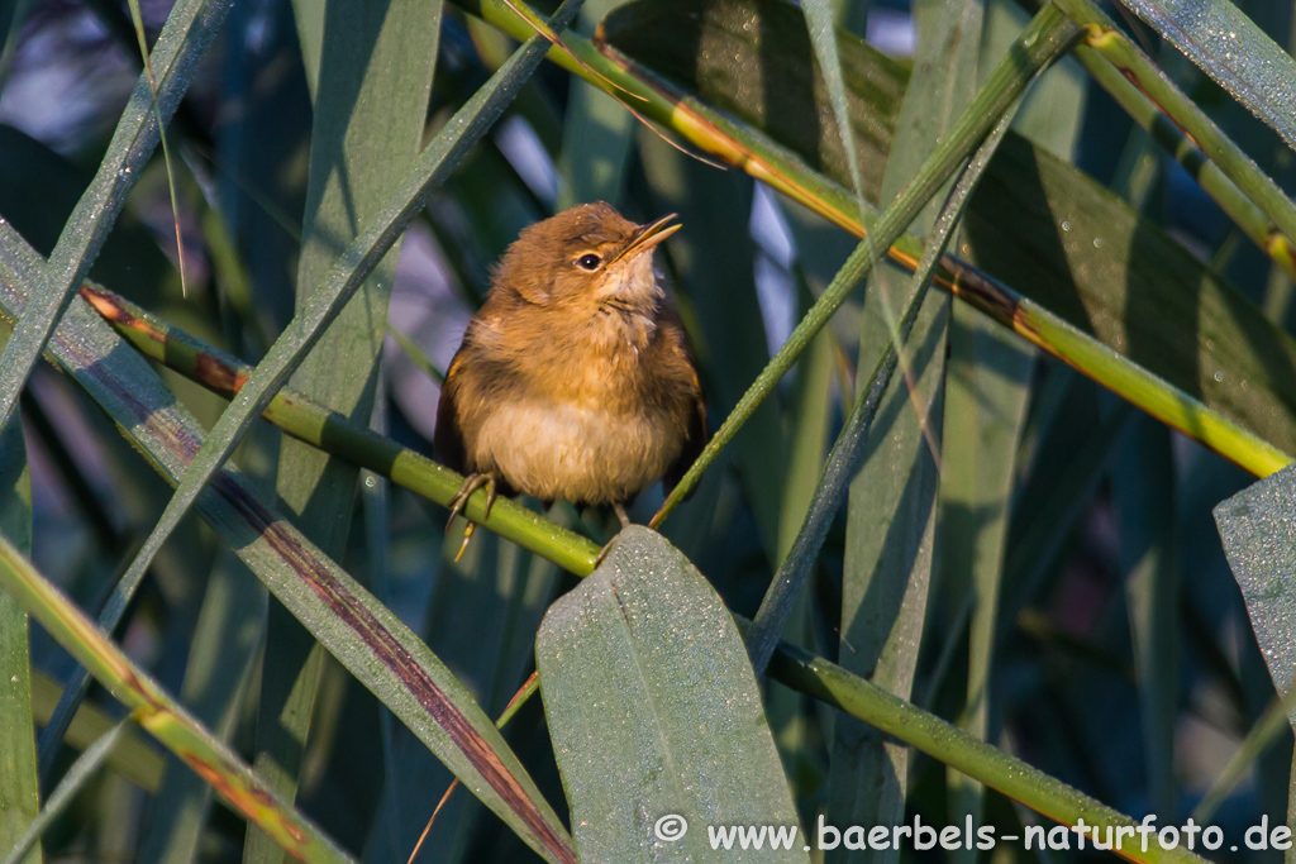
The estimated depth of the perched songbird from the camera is 405 millimeters.
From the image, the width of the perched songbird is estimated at 60 millimeters.
